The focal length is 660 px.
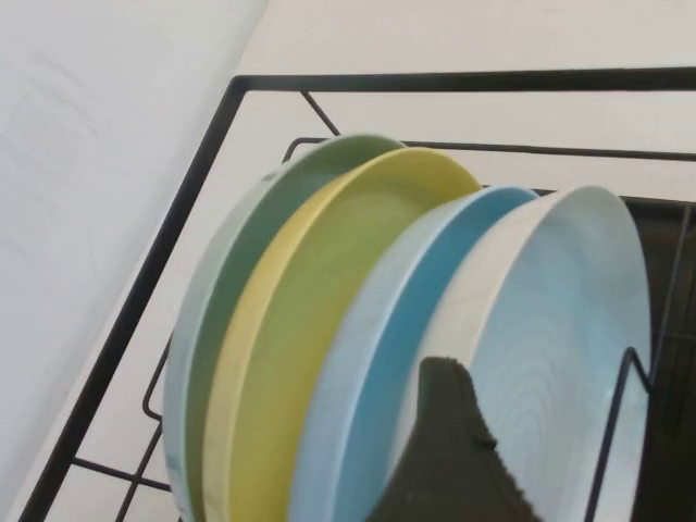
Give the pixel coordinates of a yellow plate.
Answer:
(327, 326)

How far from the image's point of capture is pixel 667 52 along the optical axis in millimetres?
397

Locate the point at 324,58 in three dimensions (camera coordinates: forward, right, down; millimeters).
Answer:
(566, -14, -181)

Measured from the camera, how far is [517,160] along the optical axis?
1.374 ft

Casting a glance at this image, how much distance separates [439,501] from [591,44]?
1.392 feet

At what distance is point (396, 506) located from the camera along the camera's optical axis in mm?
70

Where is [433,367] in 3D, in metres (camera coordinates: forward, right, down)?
(0.113, 0.016, 0.017)

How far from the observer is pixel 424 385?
104 mm

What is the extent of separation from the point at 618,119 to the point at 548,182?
54 mm

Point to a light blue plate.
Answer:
(435, 294)

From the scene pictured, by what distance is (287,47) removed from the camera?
1.968 feet

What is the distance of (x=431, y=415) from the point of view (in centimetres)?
9.3

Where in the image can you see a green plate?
(233, 294)

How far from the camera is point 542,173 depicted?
0.406m

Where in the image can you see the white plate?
(566, 314)

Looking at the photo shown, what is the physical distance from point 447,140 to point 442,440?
39.1 centimetres

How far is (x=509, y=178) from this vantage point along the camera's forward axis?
1.363 ft
